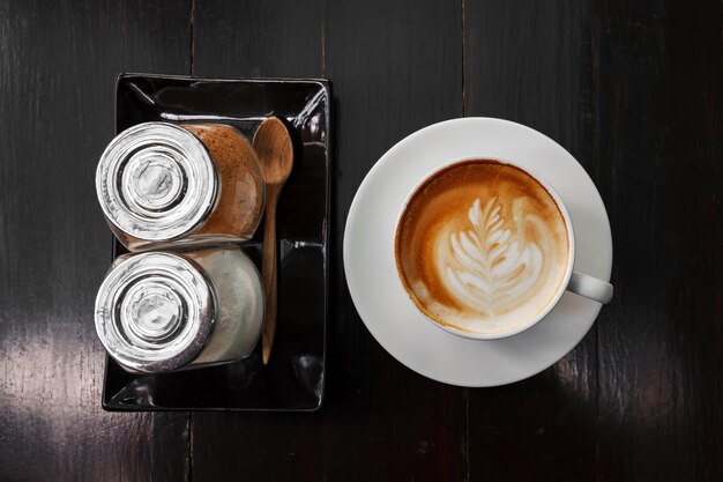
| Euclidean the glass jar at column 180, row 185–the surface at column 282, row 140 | 0.078 meters |
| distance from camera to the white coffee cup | 0.514 meters |
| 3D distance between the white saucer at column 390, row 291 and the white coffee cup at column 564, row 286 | 0.098 meters |
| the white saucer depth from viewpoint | 0.558 meters |
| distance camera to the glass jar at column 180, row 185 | 0.512 meters |
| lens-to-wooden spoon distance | 0.567 meters |
